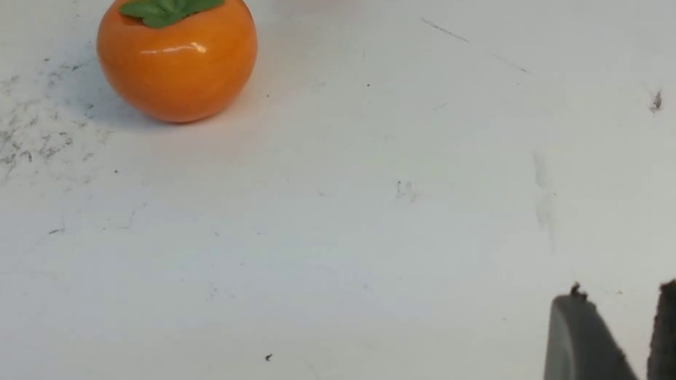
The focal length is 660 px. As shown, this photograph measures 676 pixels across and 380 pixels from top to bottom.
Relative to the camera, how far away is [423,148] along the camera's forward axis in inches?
13.16

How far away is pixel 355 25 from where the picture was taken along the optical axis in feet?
1.405

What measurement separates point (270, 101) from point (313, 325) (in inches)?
6.09

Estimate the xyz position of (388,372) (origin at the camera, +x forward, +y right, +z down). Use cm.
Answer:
(24.4, 1.9, 6.7)

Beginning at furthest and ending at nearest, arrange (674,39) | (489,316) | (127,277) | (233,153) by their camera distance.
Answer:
(674,39)
(233,153)
(127,277)
(489,316)

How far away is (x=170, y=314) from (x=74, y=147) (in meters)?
0.132

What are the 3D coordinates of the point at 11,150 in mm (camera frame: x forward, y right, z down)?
(358, -173, -21)

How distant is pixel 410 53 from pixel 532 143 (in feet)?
0.345

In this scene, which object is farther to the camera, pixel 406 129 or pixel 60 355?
pixel 406 129

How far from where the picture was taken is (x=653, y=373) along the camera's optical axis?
0.108m

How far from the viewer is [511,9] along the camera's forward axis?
1.405 feet

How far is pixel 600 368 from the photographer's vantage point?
8.6 cm

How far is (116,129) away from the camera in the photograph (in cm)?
36.5

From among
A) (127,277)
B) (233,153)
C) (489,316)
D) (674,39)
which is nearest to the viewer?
(489,316)

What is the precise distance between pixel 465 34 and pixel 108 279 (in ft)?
0.835

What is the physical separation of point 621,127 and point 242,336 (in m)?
0.216

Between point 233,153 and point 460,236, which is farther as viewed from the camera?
point 233,153

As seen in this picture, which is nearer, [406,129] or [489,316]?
[489,316]

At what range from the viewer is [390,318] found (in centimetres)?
26.1

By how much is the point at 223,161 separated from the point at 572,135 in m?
0.178

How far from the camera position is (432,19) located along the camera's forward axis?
42.6cm

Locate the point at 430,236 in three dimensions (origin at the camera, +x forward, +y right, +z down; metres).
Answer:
(0.291, 0.041, 0.020)

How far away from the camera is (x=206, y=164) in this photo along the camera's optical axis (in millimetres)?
339
